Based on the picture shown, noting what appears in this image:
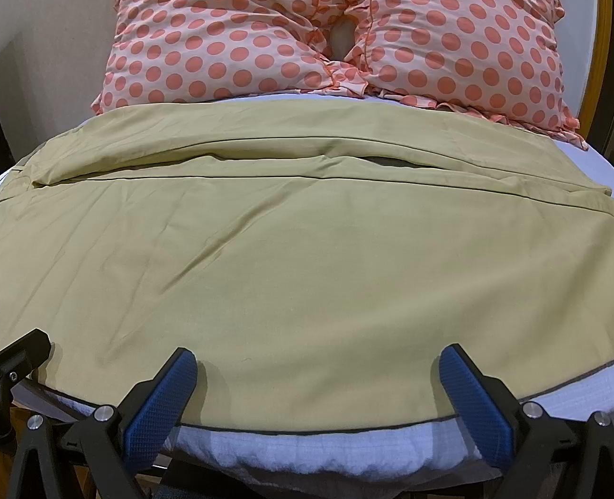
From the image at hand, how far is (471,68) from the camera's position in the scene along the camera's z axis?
1.042 ft

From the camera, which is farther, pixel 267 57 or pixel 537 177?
pixel 267 57

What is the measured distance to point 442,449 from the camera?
0.256 feet

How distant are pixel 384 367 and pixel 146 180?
0.235 m

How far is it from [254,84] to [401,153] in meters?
0.292

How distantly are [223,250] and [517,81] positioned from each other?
1.567ft

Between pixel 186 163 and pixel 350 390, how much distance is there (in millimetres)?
224

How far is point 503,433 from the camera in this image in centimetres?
5.2

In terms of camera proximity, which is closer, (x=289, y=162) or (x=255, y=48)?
(x=289, y=162)

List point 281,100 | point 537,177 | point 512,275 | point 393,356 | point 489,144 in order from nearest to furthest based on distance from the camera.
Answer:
point 393,356, point 512,275, point 537,177, point 489,144, point 281,100

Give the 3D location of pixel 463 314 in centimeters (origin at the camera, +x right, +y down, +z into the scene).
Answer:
(7.0, 2.8, 11.5)

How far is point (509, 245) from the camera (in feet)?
0.493

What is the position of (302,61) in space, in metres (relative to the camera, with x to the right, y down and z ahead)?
(-0.011, -0.296, 0.390)

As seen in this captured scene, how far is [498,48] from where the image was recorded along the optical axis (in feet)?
0.947

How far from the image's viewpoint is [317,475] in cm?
8.1

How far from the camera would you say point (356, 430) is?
0.288 ft

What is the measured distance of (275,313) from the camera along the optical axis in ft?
0.410

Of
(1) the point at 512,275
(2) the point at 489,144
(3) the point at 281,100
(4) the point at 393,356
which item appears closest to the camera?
(4) the point at 393,356

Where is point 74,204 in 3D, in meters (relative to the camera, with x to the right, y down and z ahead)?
(-0.225, -0.047, 0.214)

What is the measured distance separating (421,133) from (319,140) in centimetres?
11.7

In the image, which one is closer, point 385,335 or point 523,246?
point 385,335

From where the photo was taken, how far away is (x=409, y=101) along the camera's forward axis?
373 mm

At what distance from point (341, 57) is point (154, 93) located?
348 millimetres
